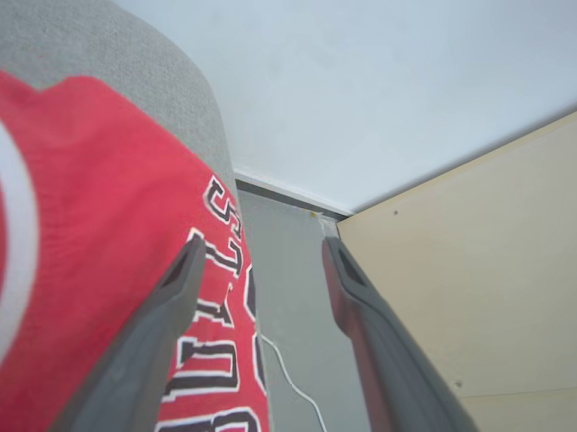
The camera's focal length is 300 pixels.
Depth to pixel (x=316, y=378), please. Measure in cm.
65.9 cm from the camera.
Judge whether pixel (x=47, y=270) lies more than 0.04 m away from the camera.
Yep.
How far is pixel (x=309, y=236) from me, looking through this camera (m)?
The camera is 0.903 m from pixel (x=309, y=236).
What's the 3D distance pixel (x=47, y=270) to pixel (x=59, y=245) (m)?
About 0.009 m.
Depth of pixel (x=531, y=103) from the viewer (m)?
0.692 m, roughly.
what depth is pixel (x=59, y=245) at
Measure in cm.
Pixel (x=59, y=245) sits about 9.0 cm away.
